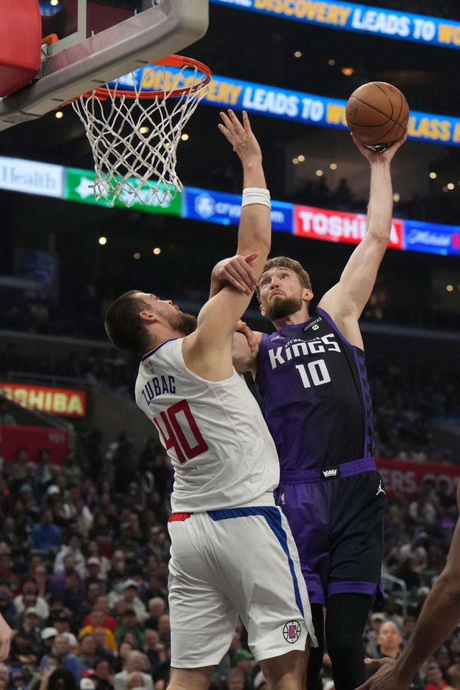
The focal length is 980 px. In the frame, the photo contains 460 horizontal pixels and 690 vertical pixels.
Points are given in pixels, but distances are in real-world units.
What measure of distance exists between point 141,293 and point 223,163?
2551cm

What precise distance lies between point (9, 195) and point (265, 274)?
75.9 feet

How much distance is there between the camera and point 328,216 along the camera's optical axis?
2583 centimetres

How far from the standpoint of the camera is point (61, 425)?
69.3ft

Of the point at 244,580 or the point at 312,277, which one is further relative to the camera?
the point at 312,277

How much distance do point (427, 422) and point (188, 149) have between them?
35.4 ft

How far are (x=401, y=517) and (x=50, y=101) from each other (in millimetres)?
14708

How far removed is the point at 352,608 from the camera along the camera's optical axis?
4238 mm

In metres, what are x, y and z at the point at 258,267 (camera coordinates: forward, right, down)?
(4.09, 0.12, -0.32)

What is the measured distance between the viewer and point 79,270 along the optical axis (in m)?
28.9

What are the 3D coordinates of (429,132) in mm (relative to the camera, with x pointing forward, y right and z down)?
(26469, 5369, -5704)

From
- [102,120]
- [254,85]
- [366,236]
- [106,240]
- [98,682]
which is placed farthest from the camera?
[106,240]

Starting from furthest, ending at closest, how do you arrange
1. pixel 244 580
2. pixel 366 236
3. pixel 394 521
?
pixel 394 521 → pixel 366 236 → pixel 244 580

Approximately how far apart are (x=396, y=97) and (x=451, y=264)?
1052 inches

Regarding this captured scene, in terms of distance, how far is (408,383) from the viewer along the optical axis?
93.8 feet

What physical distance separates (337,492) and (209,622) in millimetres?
839

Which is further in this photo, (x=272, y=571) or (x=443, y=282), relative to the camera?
(x=443, y=282)

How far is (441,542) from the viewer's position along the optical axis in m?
17.9

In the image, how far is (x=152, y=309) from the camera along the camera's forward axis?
435 centimetres

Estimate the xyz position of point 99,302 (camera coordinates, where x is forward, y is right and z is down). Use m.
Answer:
(27.12, -3.60, -1.17)

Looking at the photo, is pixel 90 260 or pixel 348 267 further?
pixel 90 260

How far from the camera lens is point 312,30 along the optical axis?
88.5 ft

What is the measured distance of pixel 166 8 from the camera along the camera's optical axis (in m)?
4.24
